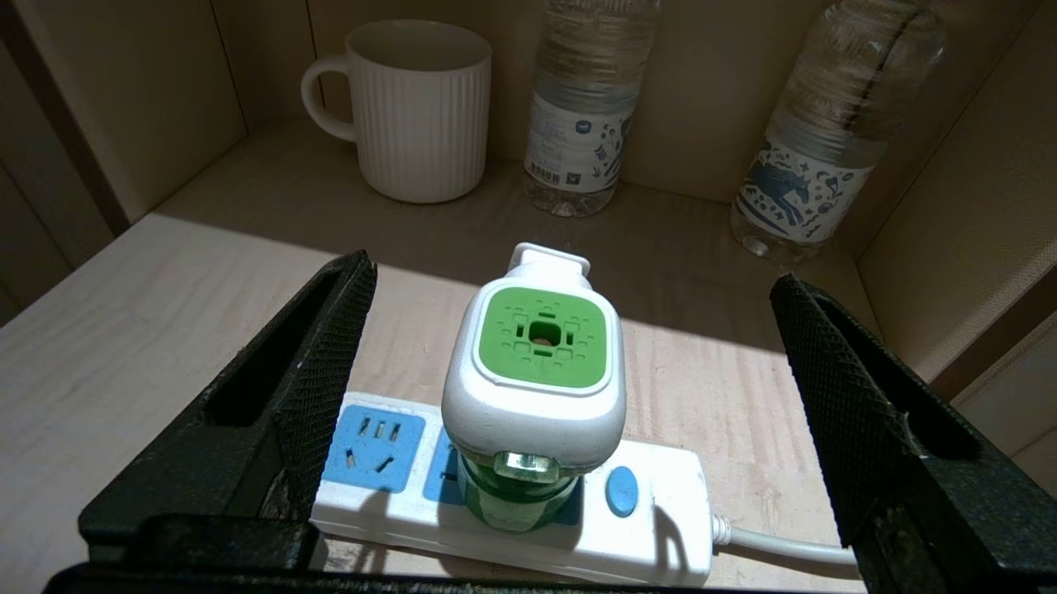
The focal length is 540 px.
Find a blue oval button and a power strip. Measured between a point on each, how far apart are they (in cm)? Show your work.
Blue oval button: at (622, 485), depth ≈ 20.5 cm
Power strip: at (386, 497), depth ≈ 19.5 cm
Difference in the image plane ≈ 8.8 cm
Depth difference = 20.5 − 19.5 = 1.0 cm
Straight-line distance = √(difference in the image plane² + depth difference²) = √(8.8² + 1.0²) = 8.9 cm
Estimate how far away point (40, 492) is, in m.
0.22
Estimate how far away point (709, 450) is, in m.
0.25
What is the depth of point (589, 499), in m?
0.20
